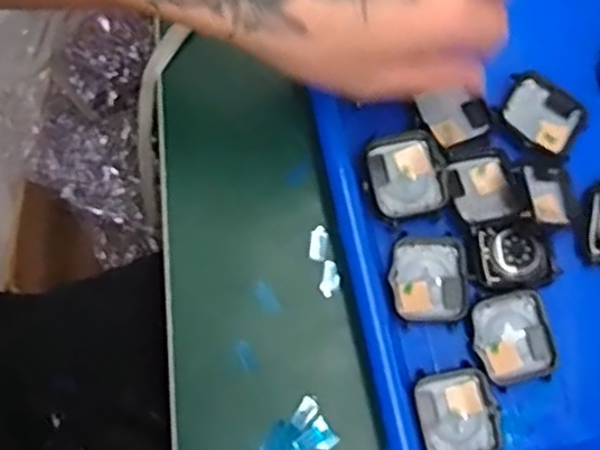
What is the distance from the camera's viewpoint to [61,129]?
0.915 metres

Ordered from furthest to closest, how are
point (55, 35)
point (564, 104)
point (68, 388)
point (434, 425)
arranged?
point (55, 35)
point (68, 388)
point (564, 104)
point (434, 425)

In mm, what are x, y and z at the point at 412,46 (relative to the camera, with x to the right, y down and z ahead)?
(45, -71, 296)

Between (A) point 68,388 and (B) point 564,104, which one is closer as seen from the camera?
(B) point 564,104

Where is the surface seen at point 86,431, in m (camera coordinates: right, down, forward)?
(-0.146, 0.141, 0.506)

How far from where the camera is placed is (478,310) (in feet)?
1.186

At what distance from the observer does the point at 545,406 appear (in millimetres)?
370

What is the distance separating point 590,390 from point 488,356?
0.199ft

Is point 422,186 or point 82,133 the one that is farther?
point 82,133

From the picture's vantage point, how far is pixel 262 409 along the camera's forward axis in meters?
0.358

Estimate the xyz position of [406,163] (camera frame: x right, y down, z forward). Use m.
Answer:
(0.055, -0.031, 0.379)

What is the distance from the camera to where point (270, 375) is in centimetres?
36.2

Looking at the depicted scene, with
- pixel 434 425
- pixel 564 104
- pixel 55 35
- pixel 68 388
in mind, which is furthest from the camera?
pixel 55 35

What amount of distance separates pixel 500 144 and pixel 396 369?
0.127 m

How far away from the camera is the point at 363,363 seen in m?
0.361

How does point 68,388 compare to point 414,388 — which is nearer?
point 414,388

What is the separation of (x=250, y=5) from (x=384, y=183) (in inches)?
4.97

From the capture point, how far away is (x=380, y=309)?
366 mm

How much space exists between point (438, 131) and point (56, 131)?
64.6 centimetres

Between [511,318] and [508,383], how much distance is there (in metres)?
0.032

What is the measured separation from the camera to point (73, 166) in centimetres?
92.1

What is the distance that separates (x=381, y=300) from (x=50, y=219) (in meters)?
0.683

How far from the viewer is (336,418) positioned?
1.171 feet
